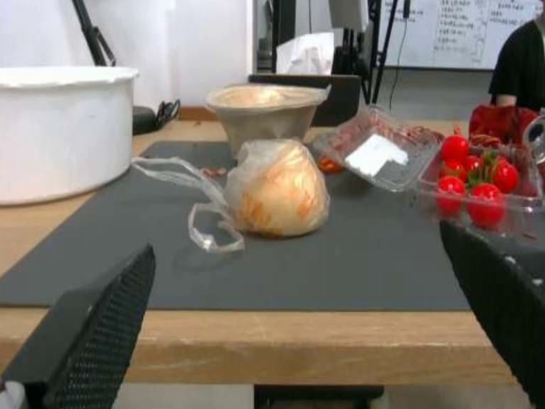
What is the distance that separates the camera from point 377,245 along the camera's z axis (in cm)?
27.9

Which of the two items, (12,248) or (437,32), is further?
(437,32)

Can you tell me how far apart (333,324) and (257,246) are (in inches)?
3.66

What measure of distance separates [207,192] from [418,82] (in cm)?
273.9

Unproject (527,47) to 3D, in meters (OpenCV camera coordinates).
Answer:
(1.314, -0.607, 1.797)

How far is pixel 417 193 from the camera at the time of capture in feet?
1.036

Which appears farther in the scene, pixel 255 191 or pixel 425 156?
pixel 425 156

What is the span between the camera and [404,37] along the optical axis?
246.2cm

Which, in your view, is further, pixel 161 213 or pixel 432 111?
pixel 432 111

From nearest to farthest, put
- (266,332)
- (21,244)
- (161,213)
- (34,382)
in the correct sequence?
(34,382) < (266,332) < (21,244) < (161,213)

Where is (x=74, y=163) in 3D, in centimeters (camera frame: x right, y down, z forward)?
(-20.2, -3.1, 34.6)

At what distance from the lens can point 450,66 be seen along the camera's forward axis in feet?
8.283

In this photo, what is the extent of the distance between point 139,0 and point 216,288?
2.262ft

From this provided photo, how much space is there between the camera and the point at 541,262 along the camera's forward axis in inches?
3.36

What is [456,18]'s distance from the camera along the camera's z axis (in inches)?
95.93

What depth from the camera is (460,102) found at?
9.043 ft

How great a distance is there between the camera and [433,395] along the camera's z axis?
4.047 ft

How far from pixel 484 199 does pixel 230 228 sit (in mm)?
214

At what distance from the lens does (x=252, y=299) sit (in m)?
0.216

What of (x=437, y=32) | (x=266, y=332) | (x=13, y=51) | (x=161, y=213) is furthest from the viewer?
(x=437, y=32)

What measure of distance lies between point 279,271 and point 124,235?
0.446 feet

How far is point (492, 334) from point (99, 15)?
0.859m

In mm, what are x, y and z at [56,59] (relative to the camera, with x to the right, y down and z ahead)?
(-485, -244, 761)
